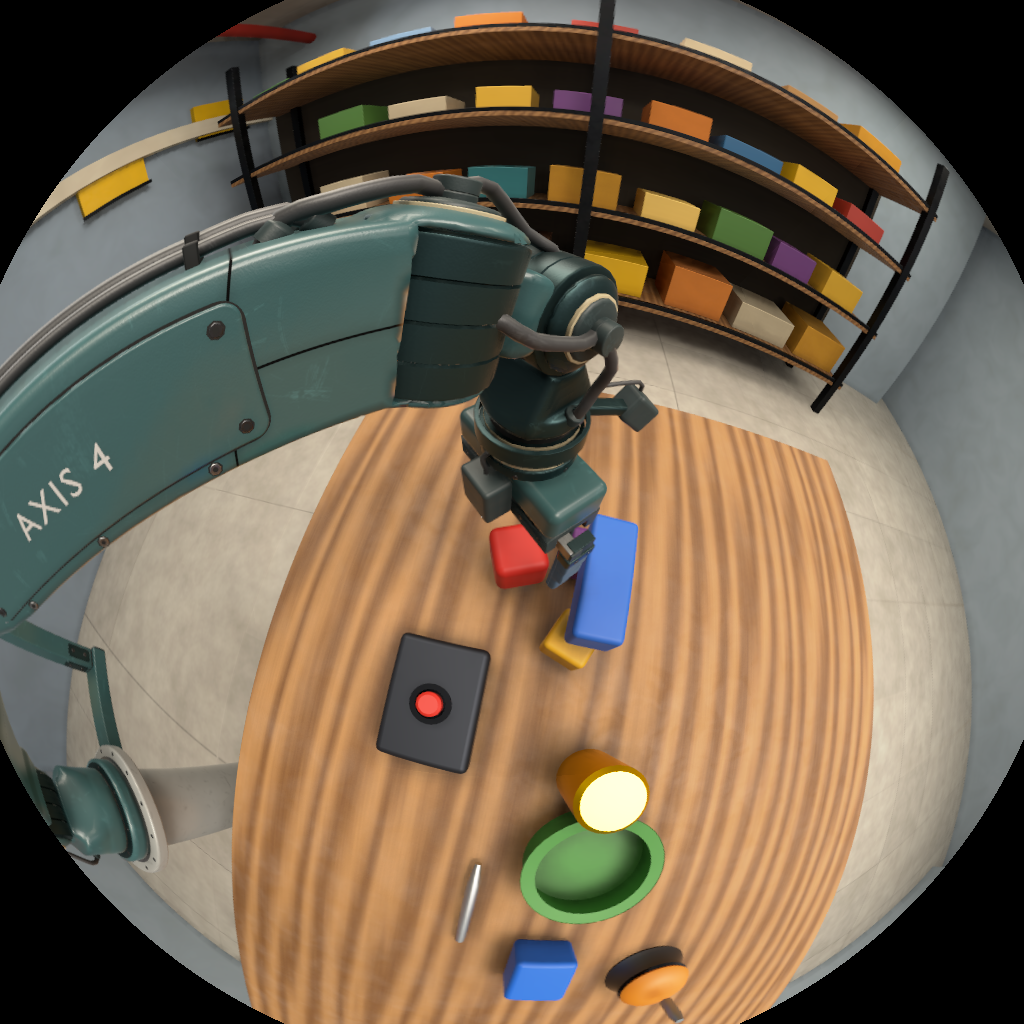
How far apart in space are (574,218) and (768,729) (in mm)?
2839

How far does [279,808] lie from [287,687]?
175 mm

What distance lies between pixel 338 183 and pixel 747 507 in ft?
9.018

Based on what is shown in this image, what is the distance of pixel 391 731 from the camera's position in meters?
0.279

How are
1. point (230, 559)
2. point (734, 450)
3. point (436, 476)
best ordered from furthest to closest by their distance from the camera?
1. point (230, 559)
2. point (734, 450)
3. point (436, 476)

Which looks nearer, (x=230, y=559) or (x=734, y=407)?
(x=230, y=559)

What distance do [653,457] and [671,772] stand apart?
45.7 cm

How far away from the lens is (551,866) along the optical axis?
225 millimetres

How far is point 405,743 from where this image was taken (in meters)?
0.274

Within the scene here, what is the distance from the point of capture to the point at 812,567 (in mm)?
414

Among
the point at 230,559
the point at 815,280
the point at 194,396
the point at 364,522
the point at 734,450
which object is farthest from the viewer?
the point at 815,280

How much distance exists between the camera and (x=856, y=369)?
2.109 metres

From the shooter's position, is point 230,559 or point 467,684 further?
point 230,559

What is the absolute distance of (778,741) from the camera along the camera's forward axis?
28.4cm

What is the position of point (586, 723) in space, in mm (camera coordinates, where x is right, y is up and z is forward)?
(83, -236, 320)

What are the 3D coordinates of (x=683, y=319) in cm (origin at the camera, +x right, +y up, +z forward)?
(109.4, 122.8, 171.9)

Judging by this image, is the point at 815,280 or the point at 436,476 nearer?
the point at 436,476

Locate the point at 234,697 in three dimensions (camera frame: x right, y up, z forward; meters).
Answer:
(-1.119, -0.748, 0.886)

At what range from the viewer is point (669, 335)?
85.31 inches

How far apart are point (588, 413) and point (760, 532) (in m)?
0.449

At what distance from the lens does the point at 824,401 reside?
1775 mm

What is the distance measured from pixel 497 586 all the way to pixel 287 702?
1.029ft

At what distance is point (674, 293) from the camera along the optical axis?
1692 millimetres
